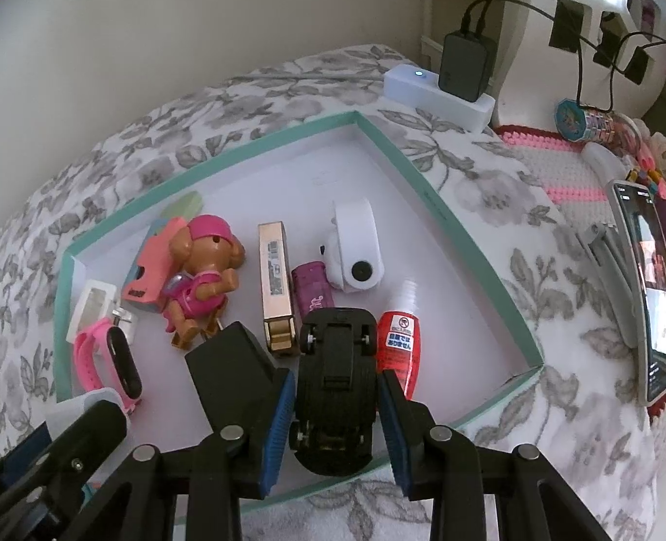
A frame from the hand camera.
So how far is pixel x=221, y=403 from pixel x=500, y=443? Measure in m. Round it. About 0.15 metres, straight-line.
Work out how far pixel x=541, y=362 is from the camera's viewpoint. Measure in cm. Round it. The camera is 12 centimetres from pixel x=541, y=362.
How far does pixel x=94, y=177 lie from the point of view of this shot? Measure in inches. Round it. It's about 12 inches away.
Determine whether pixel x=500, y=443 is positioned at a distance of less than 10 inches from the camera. Yes
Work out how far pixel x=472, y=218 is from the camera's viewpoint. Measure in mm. Roughly 203 millimetres.
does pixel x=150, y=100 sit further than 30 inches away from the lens No
